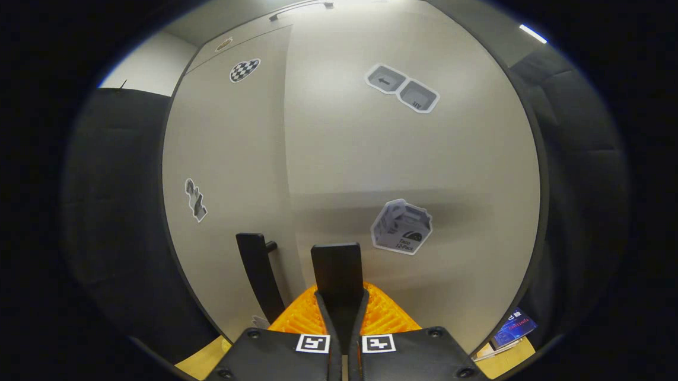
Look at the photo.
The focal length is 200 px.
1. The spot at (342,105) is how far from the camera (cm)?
14.7 centimetres
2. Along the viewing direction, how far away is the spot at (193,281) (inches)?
8.3 inches
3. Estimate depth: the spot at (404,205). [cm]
14.4 centimetres
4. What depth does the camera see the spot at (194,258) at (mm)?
202 millimetres
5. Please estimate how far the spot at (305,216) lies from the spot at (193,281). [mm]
264 millimetres
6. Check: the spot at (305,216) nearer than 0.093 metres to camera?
no
